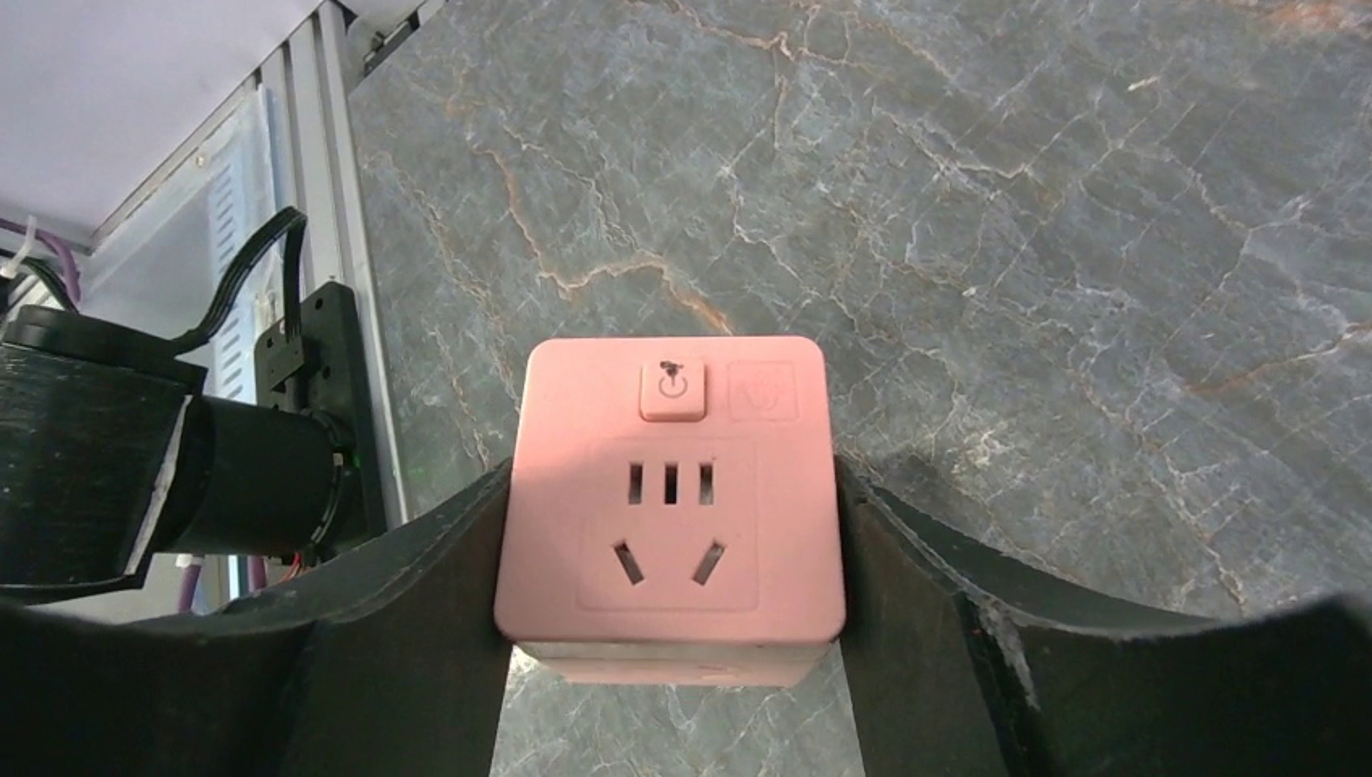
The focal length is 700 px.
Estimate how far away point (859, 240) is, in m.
0.22
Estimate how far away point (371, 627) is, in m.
0.07
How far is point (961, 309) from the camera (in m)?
0.20
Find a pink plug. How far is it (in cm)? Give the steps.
Location: (673, 567)
Edge pixels: (508, 511), (837, 511)
Span in pixels = 837 - 508 = 329 px
Actual span ≈ 5.8 cm
Distance = focal length · actual span / span in pixels = 700 · 5.8 / 329 = 12.3 cm
